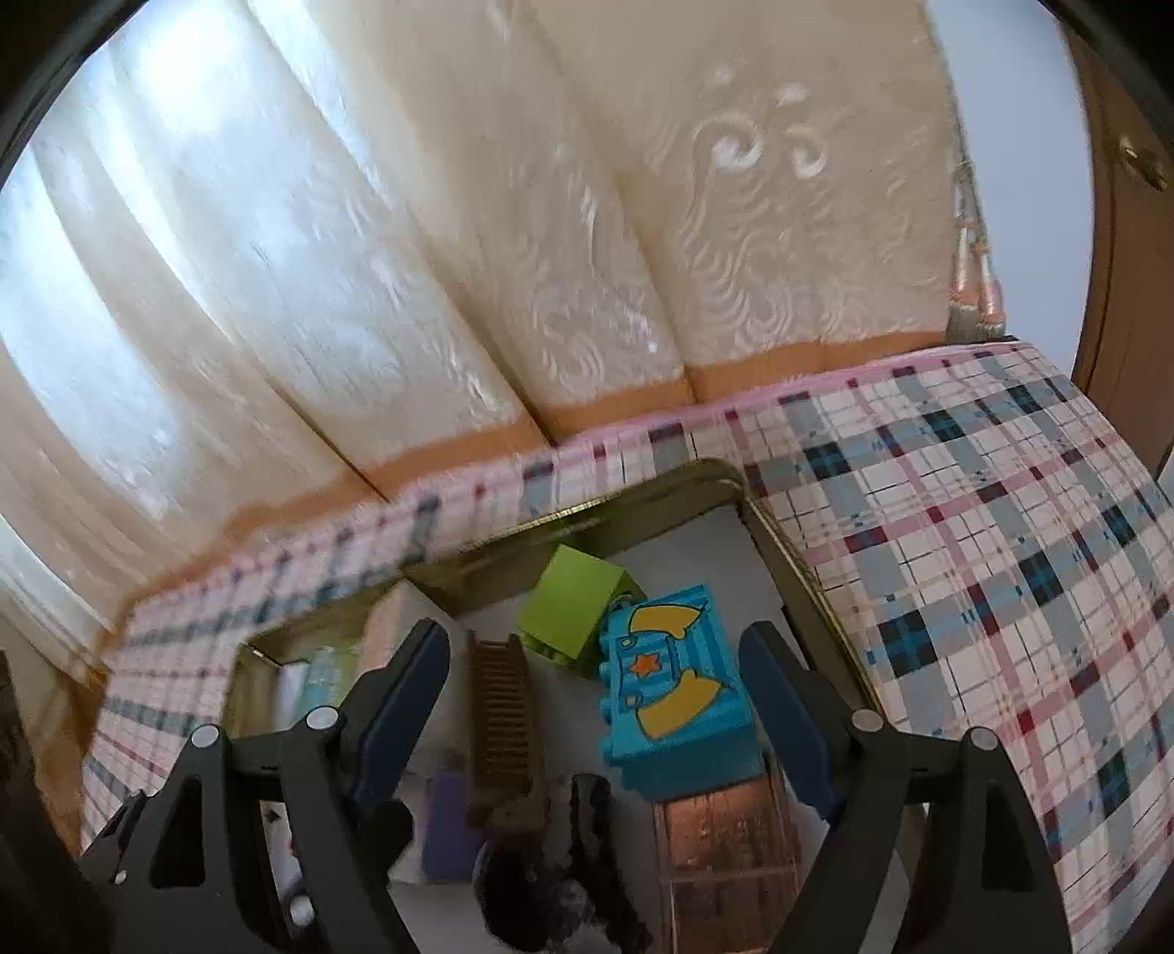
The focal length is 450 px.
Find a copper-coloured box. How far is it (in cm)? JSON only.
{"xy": [723, 859], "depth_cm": 10.0}
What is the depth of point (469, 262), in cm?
20.9
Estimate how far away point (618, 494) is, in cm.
18.5
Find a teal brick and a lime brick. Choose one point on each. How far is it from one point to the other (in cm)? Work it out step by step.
Teal brick: at (676, 705), depth ≈ 11.4 cm
Lime brick: at (573, 610), depth ≈ 16.4 cm
Difference across the image ≈ 3.4 cm
Depth difference = 16.4 - 11.4 = 5.0 cm
Distance = √(difference across the image² + depth difference²) = √(3.4² + 5.0²) = 6.0 cm
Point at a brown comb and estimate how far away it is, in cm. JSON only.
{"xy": [507, 727], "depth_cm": 13.6}
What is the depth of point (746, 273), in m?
0.209
